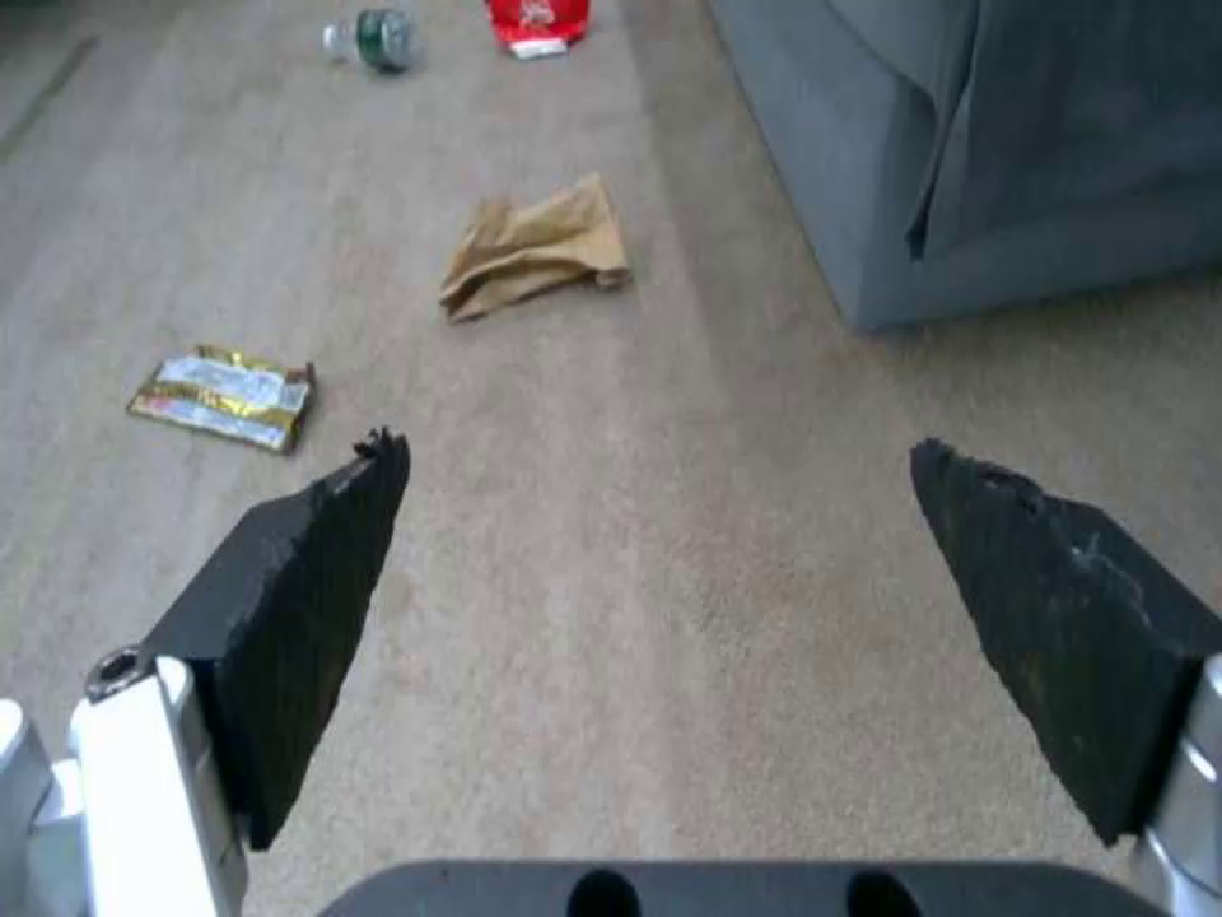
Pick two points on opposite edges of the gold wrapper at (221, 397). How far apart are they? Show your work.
Real span: about 7.5 cm
Opposite edges: (212, 432), (233, 351)
Apparent span = sqrt((233 - 212)^2 + (432 - 351)^2) = 84 px
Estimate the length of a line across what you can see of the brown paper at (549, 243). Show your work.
Real span: about 16.2 cm
Opposite edges: (449, 268), (618, 227)
Apparent span = sqrt((618 - 449)^2 + (268 - 227)^2) = 174 px
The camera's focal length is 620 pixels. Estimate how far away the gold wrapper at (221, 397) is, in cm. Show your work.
Distance from the camera = focal length * real span / apparent span = 620 * 7.5 / 84 = 55.4 cm
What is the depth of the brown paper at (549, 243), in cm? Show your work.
Distance from the camera = focal length * real span / apparent span = 620 * 16.2 / 174 = 57.7 cm
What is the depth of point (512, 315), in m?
0.61
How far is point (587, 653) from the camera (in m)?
0.42
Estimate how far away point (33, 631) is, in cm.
48.3
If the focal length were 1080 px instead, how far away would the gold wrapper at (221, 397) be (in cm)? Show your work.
Distance from the camera = focal length * real span / apparent span = 1080 * 7.5 / 84 = 96.4 cm
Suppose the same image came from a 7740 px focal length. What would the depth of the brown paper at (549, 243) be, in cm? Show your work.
Distance from the camera = focal length * real span / apparent span = 7740 * 16.2 / 174 = 720.6 cm
